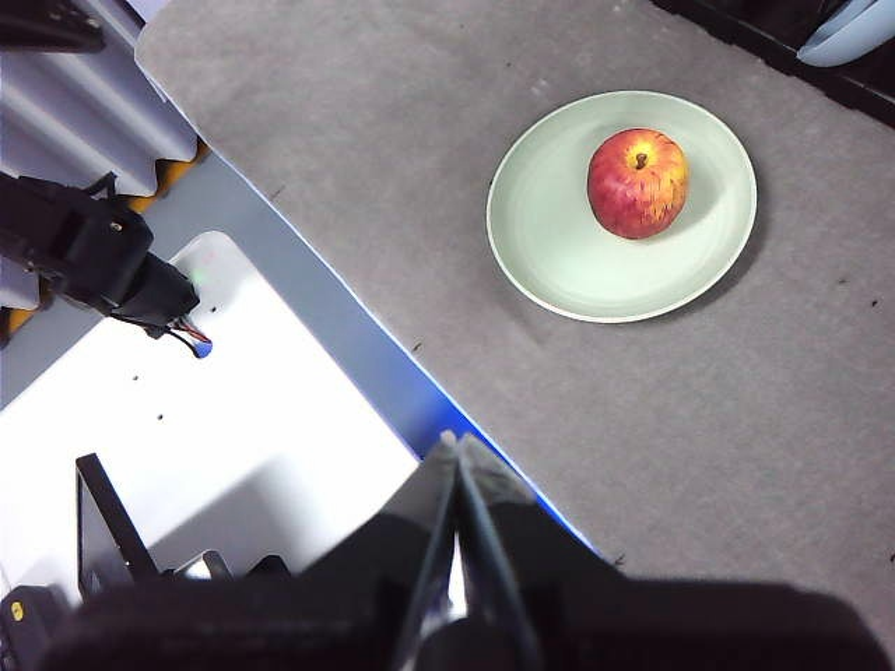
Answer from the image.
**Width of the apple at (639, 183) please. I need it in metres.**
0.070

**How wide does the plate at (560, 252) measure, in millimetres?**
199

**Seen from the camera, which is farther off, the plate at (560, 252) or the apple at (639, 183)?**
plate

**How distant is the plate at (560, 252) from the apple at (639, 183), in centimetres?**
9.2

